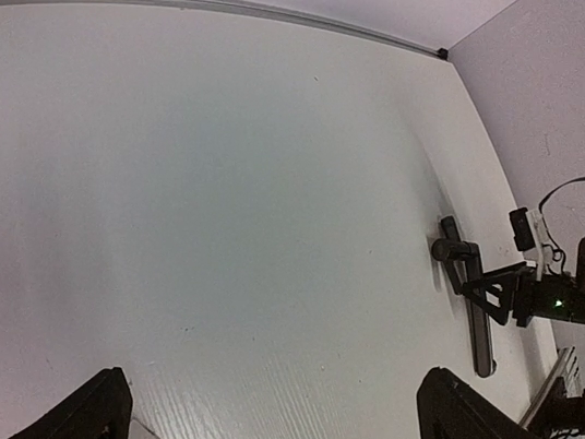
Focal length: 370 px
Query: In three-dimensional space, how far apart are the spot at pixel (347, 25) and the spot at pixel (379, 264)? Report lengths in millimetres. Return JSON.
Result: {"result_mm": 417}
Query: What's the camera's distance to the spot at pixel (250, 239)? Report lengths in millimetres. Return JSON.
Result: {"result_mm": 331}
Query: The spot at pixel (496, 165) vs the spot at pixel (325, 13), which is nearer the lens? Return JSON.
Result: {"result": "spot at pixel (325, 13)"}
